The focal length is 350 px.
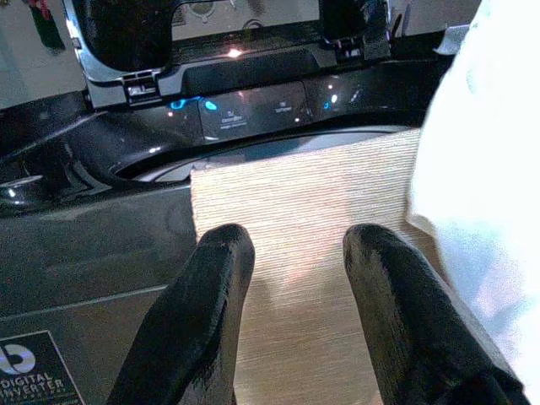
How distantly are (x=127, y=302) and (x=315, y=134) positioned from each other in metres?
0.502

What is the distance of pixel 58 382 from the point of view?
20.1cm

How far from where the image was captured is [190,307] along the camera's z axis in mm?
65

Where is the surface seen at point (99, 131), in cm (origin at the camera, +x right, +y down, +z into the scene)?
(-21.8, -8.9, 43.4)

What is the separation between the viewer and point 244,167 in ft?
0.541

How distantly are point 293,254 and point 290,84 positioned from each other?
464 millimetres

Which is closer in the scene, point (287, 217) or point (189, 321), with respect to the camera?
point (189, 321)

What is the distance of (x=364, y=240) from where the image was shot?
8.8cm

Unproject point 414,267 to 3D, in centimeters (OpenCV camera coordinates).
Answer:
(3.0, 1.4, 7.2)

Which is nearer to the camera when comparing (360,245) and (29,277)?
(360,245)

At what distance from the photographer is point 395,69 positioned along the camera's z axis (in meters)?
0.567

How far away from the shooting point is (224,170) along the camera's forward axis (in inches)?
6.54

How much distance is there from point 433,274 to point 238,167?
111mm

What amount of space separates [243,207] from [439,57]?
0.498 m

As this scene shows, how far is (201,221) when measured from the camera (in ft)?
0.553

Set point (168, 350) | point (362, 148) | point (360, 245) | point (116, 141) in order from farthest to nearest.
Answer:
point (116, 141) → point (362, 148) → point (360, 245) → point (168, 350)

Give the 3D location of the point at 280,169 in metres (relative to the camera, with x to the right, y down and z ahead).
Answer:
(0.004, -0.016, 0.164)

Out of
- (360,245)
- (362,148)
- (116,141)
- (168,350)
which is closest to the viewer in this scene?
(168,350)

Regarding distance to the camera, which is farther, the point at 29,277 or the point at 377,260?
the point at 29,277

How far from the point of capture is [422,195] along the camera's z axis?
6.33 inches

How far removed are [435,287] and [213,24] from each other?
0.547 metres

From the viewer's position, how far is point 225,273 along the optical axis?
71mm

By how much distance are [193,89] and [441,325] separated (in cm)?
54.1
